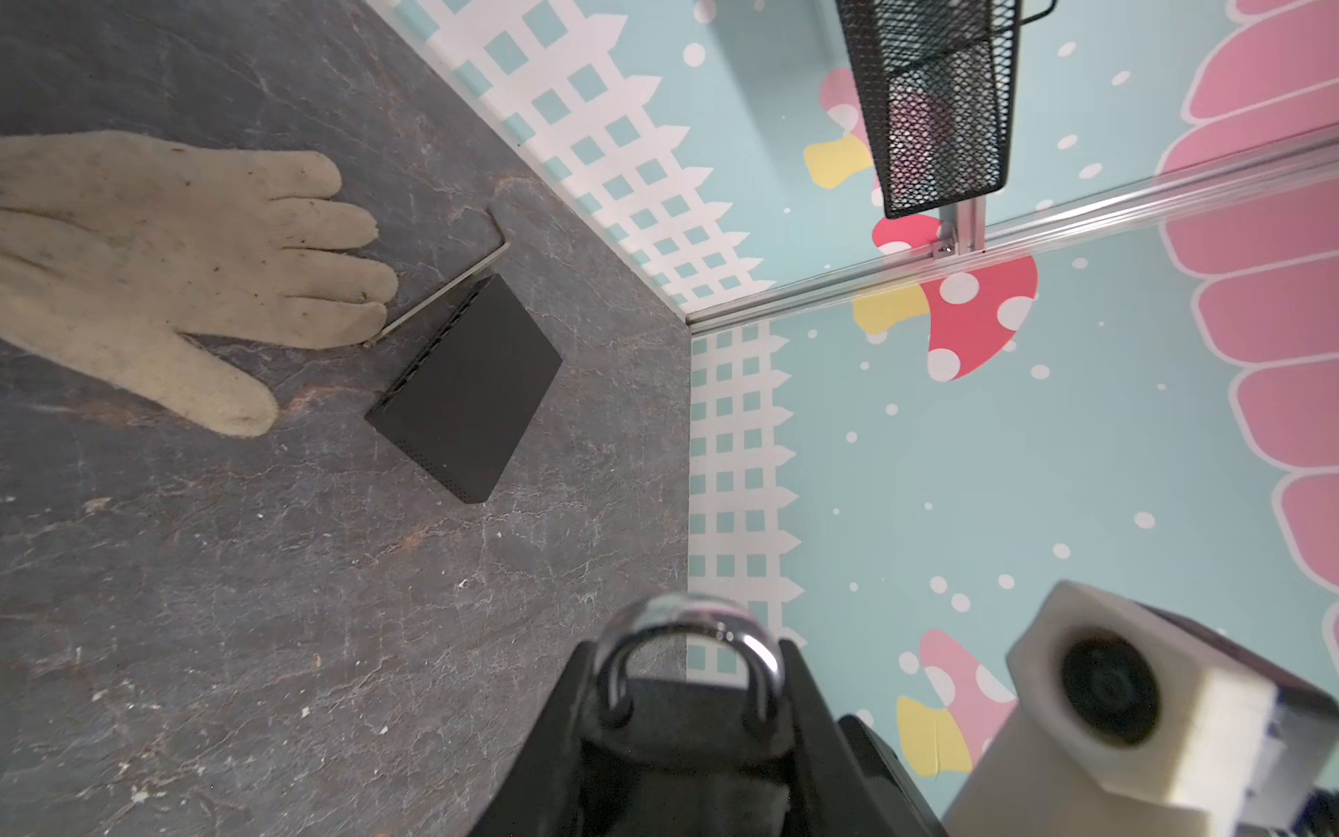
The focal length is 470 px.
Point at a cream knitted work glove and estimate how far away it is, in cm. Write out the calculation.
Position in the image: (160, 239)
Edge pixels: (177, 413), (204, 149)
Span in pixels = √((204 - 177)² + (413 - 149)²) = 265 px
Real span ≈ 13.9 cm
Depth = focal length × real span / span in pixels = 470 × 13.9 / 265 = 24.7 cm
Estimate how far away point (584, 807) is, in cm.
7.1
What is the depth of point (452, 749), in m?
0.343
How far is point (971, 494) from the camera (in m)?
0.580
